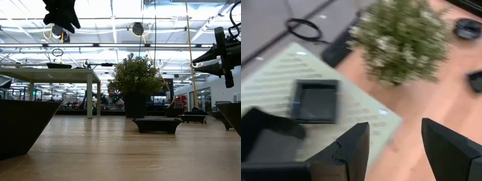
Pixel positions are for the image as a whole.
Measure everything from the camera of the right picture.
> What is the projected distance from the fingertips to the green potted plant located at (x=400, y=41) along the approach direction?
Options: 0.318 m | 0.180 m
0.180 m
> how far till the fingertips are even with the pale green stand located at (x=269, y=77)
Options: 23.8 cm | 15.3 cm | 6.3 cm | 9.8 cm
15.3 cm
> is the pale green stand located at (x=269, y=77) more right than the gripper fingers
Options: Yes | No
No
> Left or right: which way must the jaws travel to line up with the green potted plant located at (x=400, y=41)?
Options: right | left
right
